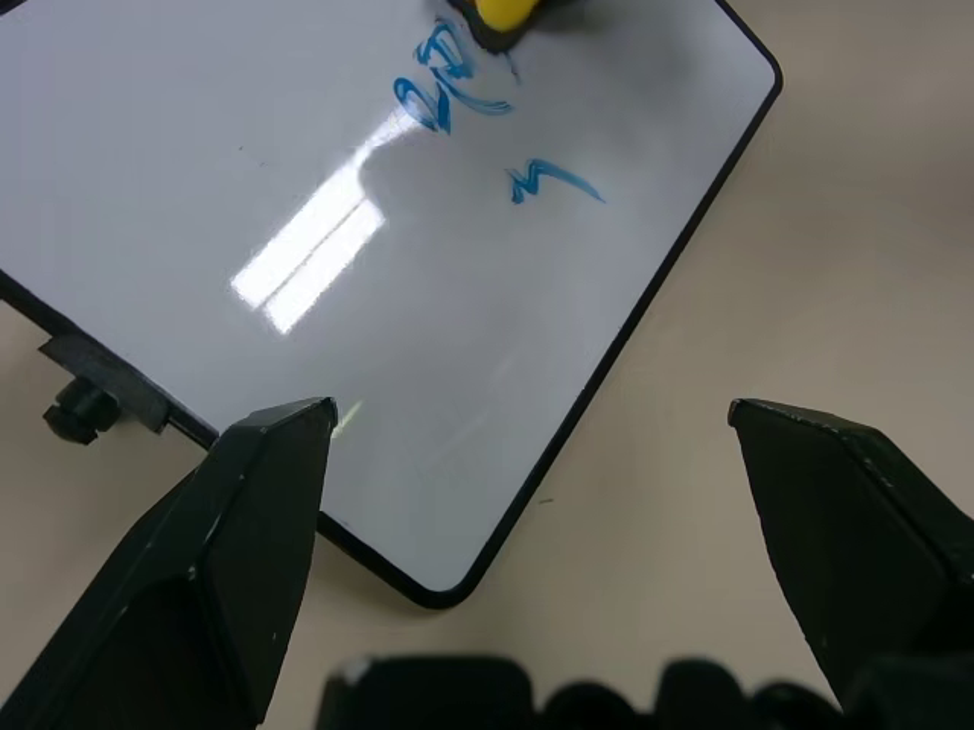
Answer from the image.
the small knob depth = 139 millimetres
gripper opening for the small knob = 14 millimetres
